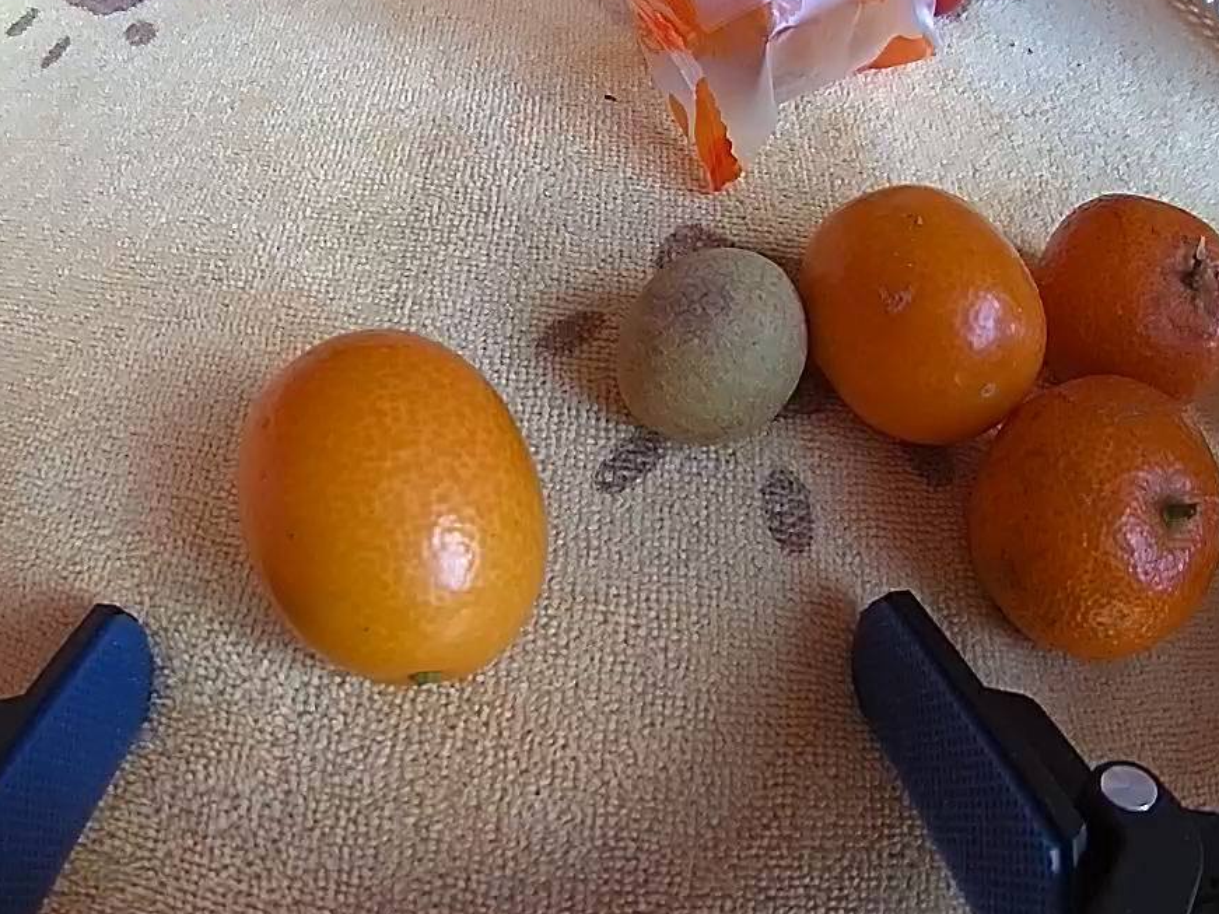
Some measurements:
check: width of the large orange located at (386, 486) < 2.1 cm?
A) Yes B) No

B) No

How far does the large orange located at (386, 486) lie from the point of view of this shot?
A) 5.4 cm B) 9.1 cm

B) 9.1 cm

